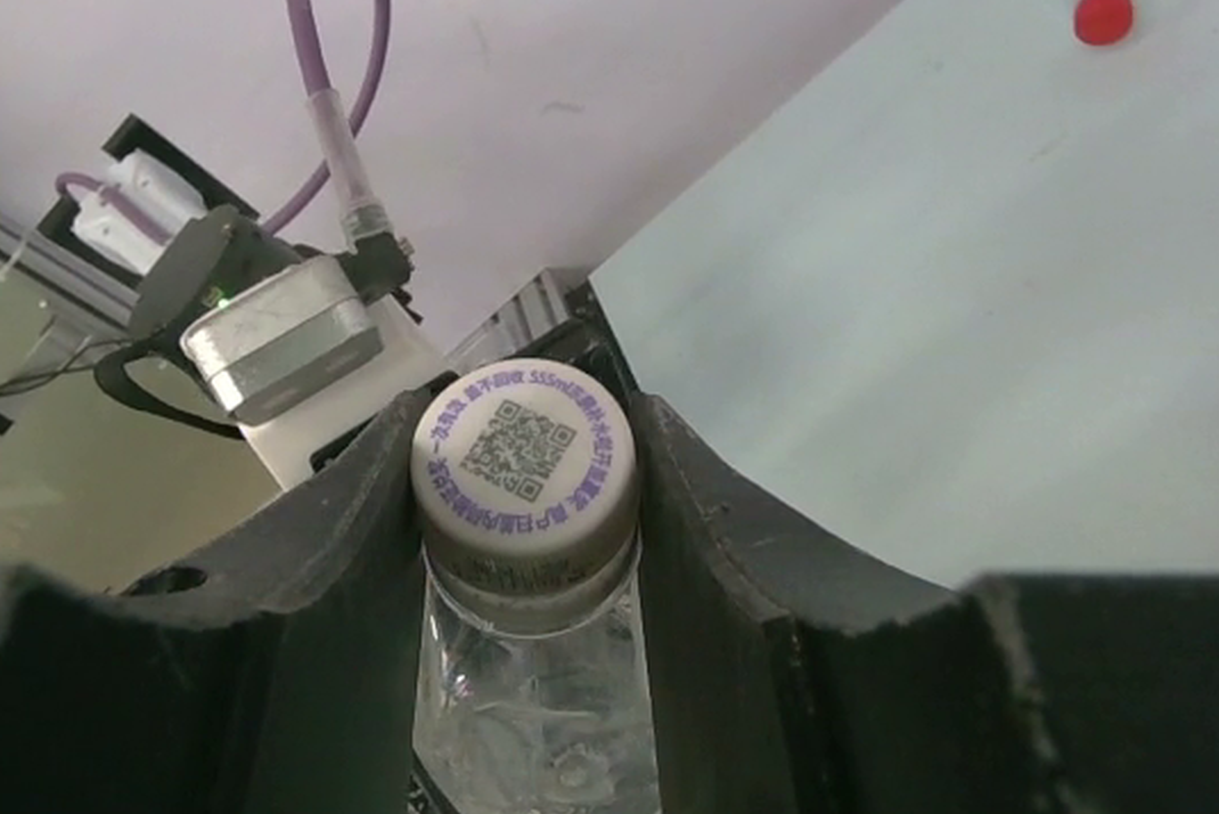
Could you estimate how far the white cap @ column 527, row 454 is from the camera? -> 11.8 cm
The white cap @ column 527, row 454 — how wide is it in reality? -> 2.9 cm
